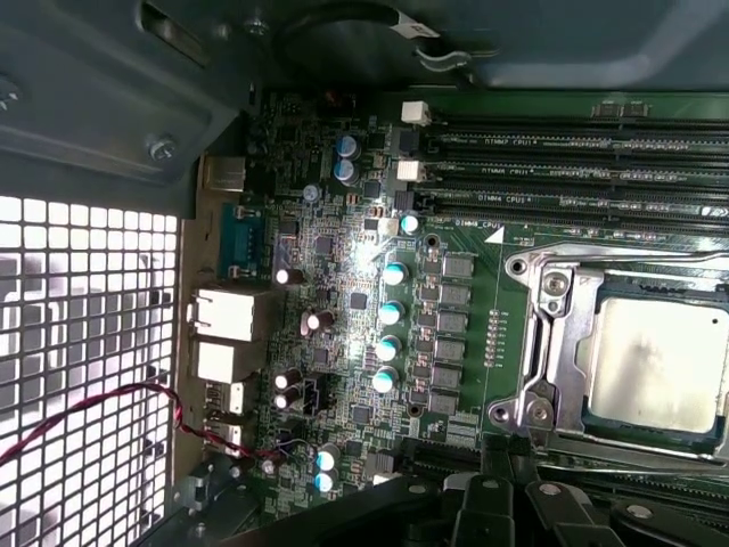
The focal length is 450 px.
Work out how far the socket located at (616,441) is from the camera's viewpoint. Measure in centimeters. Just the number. 15.3
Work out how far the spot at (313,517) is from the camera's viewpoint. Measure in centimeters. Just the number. 8.7
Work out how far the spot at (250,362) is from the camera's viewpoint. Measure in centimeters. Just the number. 17.8
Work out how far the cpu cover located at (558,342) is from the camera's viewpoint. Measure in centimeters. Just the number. 15.6
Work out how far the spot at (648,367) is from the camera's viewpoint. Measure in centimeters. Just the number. 14.8
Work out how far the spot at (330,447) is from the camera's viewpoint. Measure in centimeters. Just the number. 18.4
